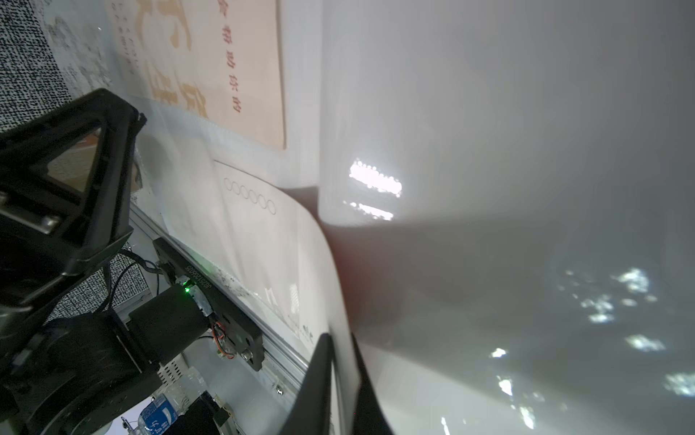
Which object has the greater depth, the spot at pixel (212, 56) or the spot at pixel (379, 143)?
the spot at pixel (212, 56)

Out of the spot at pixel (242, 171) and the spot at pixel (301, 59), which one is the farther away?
the spot at pixel (242, 171)

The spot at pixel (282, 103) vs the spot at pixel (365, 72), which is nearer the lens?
the spot at pixel (365, 72)

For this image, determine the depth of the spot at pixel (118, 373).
~20.1 centimeters

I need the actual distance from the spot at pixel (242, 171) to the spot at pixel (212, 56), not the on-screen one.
~4.5 centimeters

